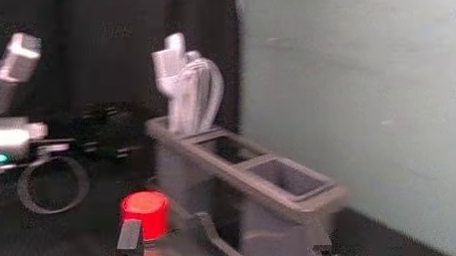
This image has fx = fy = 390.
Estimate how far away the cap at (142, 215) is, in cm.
27.1
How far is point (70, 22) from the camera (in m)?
0.954
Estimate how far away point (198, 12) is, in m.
1.096
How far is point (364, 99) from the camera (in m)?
0.877
